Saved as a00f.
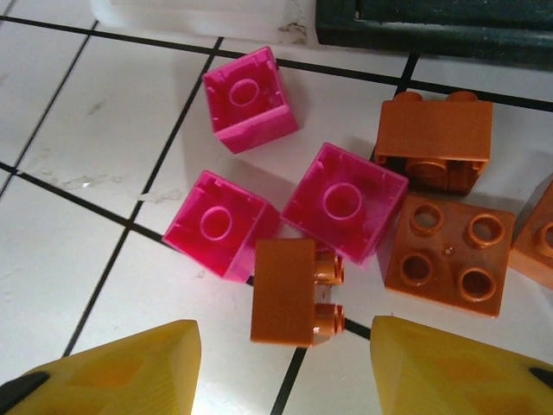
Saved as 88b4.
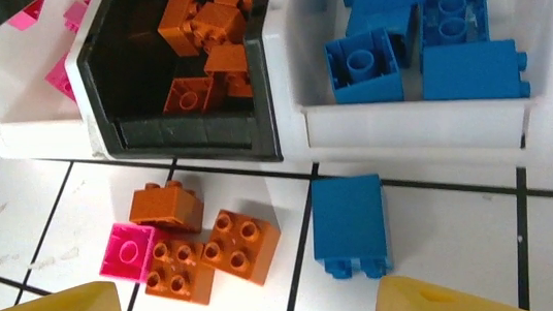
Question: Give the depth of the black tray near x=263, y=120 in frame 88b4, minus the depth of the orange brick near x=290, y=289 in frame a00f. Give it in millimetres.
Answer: 105 mm

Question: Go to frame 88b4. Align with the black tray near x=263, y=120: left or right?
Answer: right

